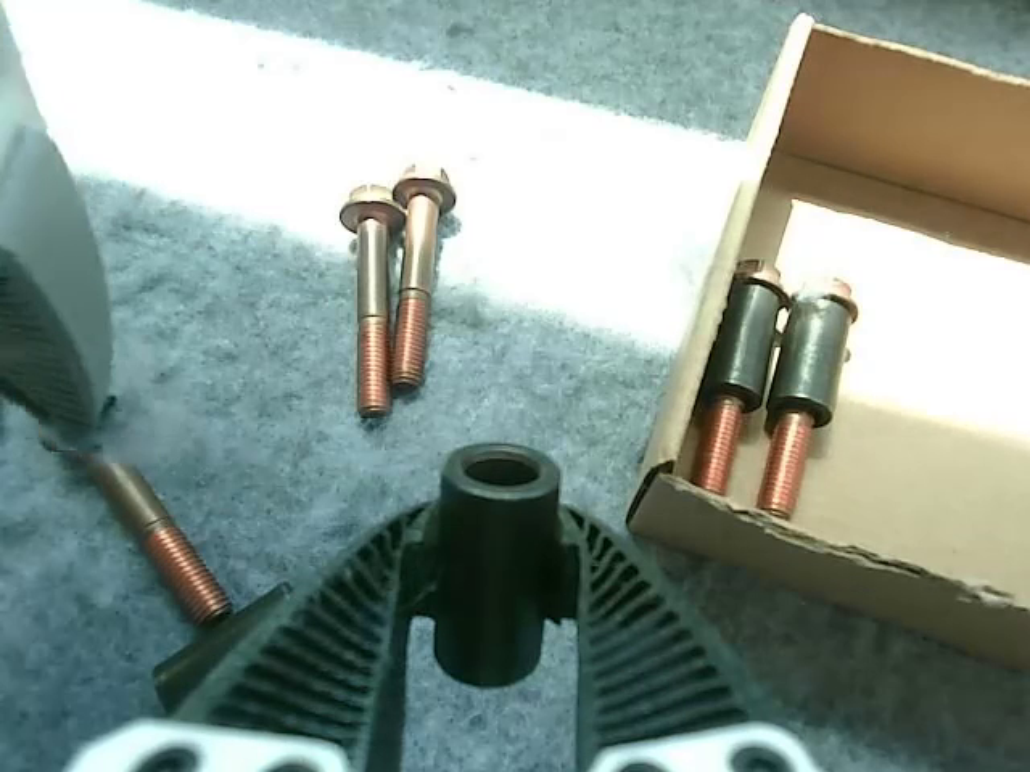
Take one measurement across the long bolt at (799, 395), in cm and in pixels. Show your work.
Real size ≈ 1.6 cm
Edges: (772, 389), (834, 404)
Size in the image = √((834 − 772)² + (404 − 389)²) = 64 px
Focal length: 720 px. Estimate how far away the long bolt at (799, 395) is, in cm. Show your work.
Depth = focal length × real size / size in the image = 720 × 1.6 / 64 = 18.0 cm
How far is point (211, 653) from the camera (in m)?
0.164
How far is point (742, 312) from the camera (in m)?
0.206
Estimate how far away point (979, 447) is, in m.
0.209
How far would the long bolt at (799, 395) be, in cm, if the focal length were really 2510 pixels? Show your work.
Depth = focal length × real size / size in the image = 2510 × 1.6 / 64 = 62.8 cm
